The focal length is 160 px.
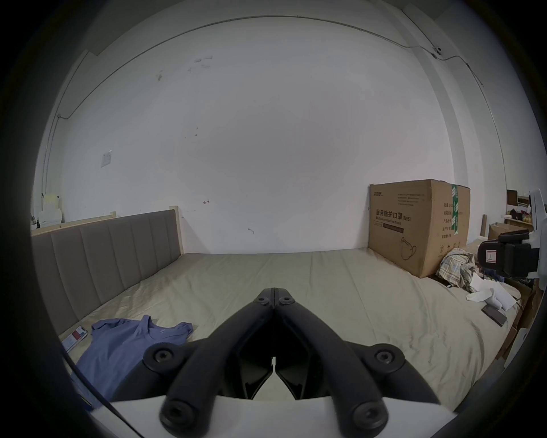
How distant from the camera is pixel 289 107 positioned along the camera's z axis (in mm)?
1035

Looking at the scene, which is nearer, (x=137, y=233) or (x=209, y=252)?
(x=137, y=233)

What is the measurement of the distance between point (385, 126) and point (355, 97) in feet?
1.18

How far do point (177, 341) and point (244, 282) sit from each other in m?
0.44

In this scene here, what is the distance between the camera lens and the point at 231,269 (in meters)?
0.88

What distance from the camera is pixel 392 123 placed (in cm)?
100.2

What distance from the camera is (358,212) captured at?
113.7 centimetres

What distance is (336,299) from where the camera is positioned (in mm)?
548

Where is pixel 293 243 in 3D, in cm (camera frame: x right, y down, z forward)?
(14.2, 17.8, 117.1)

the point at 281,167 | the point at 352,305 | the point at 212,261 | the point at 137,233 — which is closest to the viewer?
the point at 352,305

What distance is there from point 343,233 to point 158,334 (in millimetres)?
1239

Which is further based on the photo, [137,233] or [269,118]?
[269,118]

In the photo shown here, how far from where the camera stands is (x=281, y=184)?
112.2cm

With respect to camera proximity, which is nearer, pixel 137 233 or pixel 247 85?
pixel 137 233

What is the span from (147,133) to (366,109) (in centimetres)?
196.9

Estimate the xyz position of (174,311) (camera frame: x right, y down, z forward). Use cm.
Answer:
(-37.0, 34.2, 46.2)

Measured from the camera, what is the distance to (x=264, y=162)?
110.2 cm

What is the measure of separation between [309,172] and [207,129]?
858mm

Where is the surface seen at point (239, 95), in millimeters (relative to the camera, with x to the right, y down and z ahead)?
(-276, -991, 1028)

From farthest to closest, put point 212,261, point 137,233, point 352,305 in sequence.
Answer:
point 212,261 > point 137,233 > point 352,305

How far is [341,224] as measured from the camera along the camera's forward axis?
1.15m

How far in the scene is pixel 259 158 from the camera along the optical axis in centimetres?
109.9

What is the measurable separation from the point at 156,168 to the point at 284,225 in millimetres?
1191
